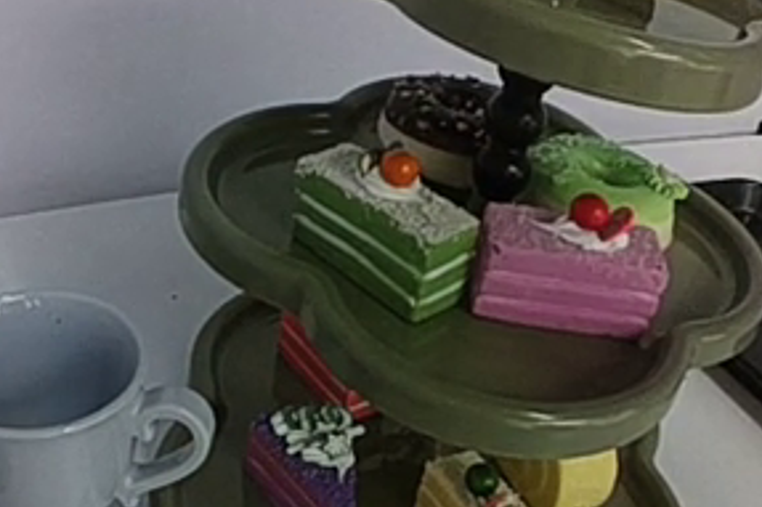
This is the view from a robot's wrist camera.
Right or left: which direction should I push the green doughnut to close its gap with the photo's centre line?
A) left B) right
A)
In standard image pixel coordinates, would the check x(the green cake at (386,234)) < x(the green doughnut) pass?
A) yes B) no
A)
